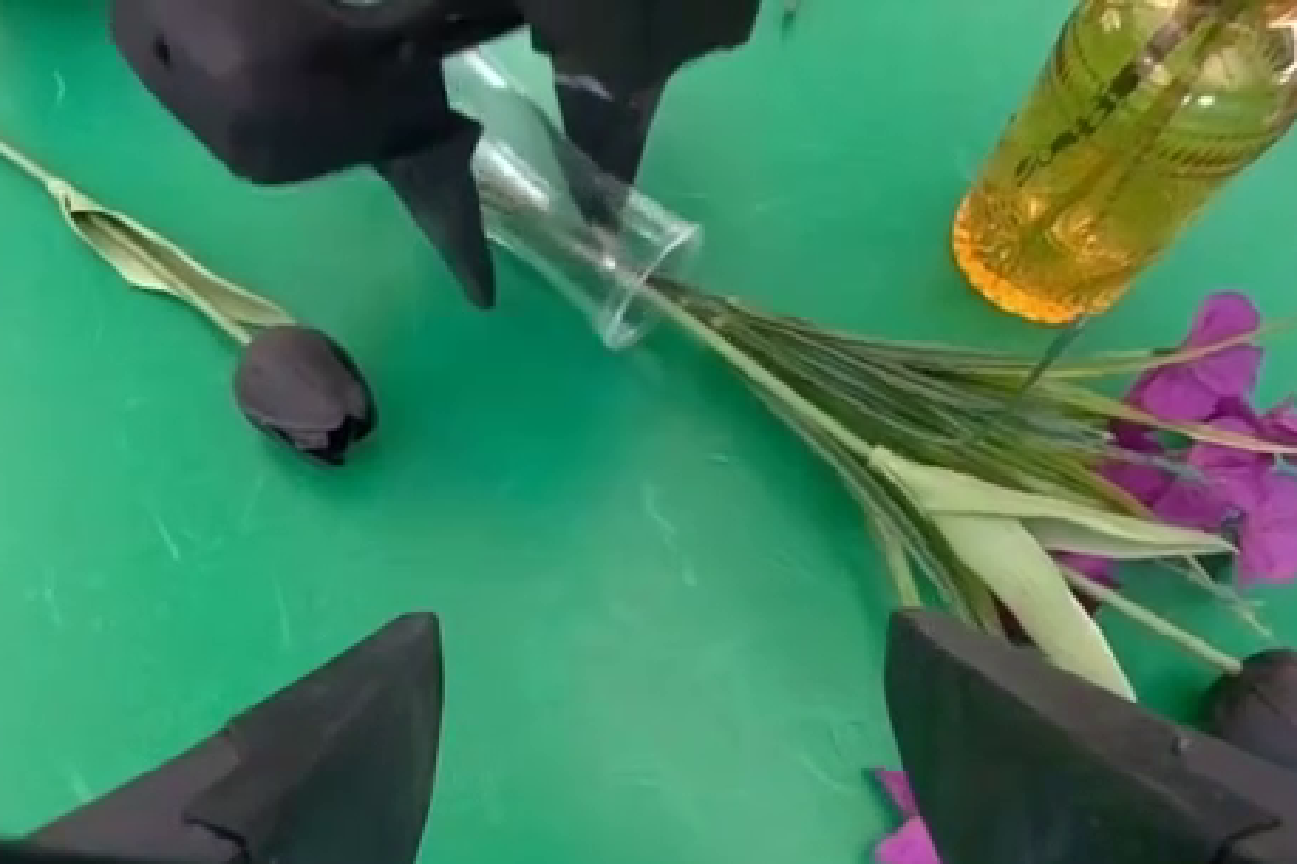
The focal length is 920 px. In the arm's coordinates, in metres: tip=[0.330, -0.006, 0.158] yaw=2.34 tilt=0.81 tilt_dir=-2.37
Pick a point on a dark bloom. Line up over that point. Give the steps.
Dark bloom: at (307, 389)
Where the gripper would land: (609, 819)
Offset right in the picture ≈ -0.087 m
Offset up in the picture ≈ 0.115 m
Picture right, in the arm's axes = (cos(yaw), sin(yaw)) = (cos(2.34), sin(2.34)) = (-0.696, 0.718)
Picture up, in the arm's axes = (-sin(yaw), cos(yaw)) = (-0.718, -0.696)
Move = offset right · picture right + offset up · picture up = -0.087 · (-0.696, 0.718) + 0.115 · (-0.718, -0.696) = (-0.022, -0.143) m
New position = tip + move = (0.330, -0.006) + (-0.022, -0.143) = (0.308, -0.149) m
Distance to move = √((-0.022)² + (-0.143)²) = 0.145 m
Lined up to begin with (within 0.02 m)? 0.145 ≥ 0.02, so no
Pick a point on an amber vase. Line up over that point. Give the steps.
Amber vase: at (1125, 157)
Where the gripper would land: (609, 819)
Offset right in the picture ≈ 0.145 m
Offset up in the picture ≈ 0.166 m
Picture right, in the arm's axes = (cos(yaw), sin(yaw)) = (cos(2.34), sin(2.34)) = (-0.696, 0.718)
Picture up, in the arm's axes = (-sin(yaw), cos(yaw)) = (-0.718, -0.696)
Move = offset right · picture right + offset up · picture up = 0.145 · (-0.696, 0.718) + 0.166 · (-0.718, -0.696) = (-0.220, -0.011) m
New position = tip + move = (0.330, -0.006) + (-0.220, -0.011) = (0.110, -0.017) m
Distance to move = √((-0.220)² + (-0.011)²) = 0.220 m
Lined up to begin with (within 0.02 m)? 0.220 ≥ 0.02, so no
